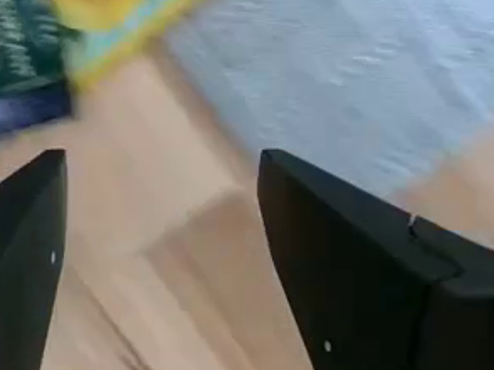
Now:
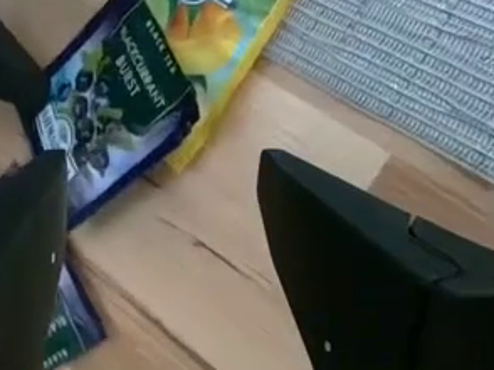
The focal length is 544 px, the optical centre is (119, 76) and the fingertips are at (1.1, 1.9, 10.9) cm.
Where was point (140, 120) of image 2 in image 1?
out of view
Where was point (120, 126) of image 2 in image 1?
out of view
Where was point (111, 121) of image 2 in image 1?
out of view
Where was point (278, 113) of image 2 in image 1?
[150, 105]
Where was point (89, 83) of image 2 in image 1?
out of view
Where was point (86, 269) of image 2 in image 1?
out of view
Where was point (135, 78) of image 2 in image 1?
out of view
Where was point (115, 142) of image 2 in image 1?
out of view
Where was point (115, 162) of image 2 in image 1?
out of view
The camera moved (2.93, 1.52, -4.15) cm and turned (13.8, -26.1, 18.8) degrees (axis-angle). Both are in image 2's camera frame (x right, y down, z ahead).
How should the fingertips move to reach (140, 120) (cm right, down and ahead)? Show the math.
In image 1: out of view, so can't triangulate
Estimated depth ~ 18.4 cm
Right of the camera = (x - centre x) * depth / focal length = (140 - 119) * 18.4 / 544 = 0.7 cm
Down from the camera = (y - centre y) * depth / focal length = (120 - 76) * 18.4 / 544 = 1.5 cm
Offset = (right, down, depth) - fingertips = (0.7, 1.5, 18.4) - (1.1, 1.9, 10.9) = (-0.4, -0.4, 7.5) cm
Between the fingers? no
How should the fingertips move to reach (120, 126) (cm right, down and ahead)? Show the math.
In image 1: out of view, so can't triangulate
Estimated depth ~ 18.8 cm
Right of the camera = (x - centre x) * depth / focal length = (120 - 119) * 18.8 / 544 = 0.0 cm
Down from the camera = (y - centre y) * depth / focal length = (126 - 76) * 18.8 / 544 = 1.7 cm
Offset = (right, down, depth) - fingertips = (0.0, 1.7, 18.8) - (1.1, 1.9, 10.9) = (-1.1, -0.2, 7.9) cm
Between the fingers? no
